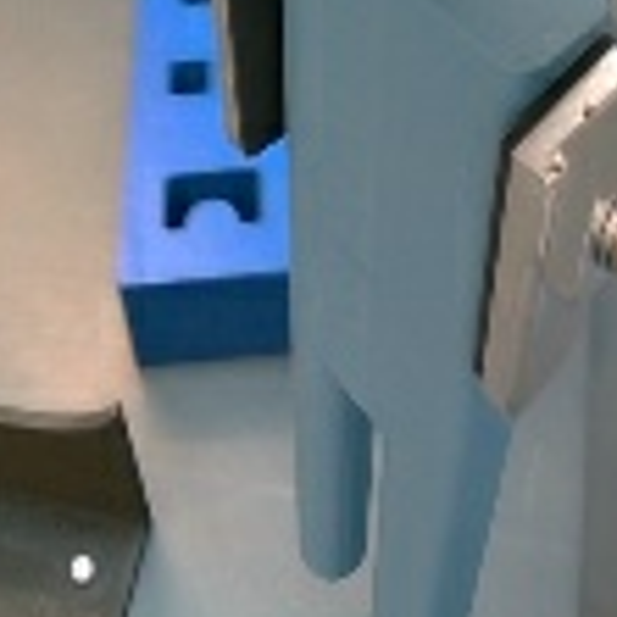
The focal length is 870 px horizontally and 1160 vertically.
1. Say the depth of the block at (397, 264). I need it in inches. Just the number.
5.6
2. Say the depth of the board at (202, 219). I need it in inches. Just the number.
17.9
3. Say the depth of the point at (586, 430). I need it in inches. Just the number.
17.3
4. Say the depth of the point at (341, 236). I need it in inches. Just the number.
6.0
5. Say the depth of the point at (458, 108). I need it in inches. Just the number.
4.5
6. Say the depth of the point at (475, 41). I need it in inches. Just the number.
4.3
